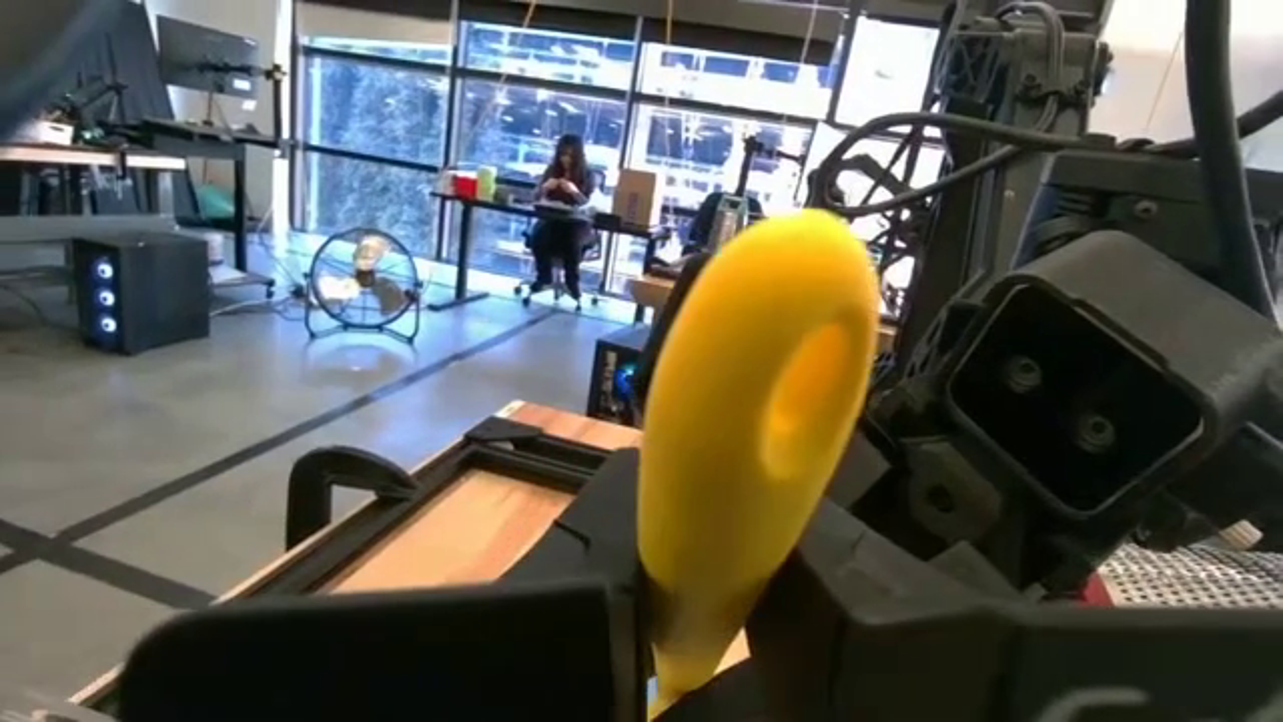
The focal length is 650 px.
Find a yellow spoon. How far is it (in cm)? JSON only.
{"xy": [752, 410], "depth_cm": 5.9}
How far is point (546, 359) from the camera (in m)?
3.678
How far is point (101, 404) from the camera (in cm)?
240.8
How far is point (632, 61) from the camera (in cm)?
430.3
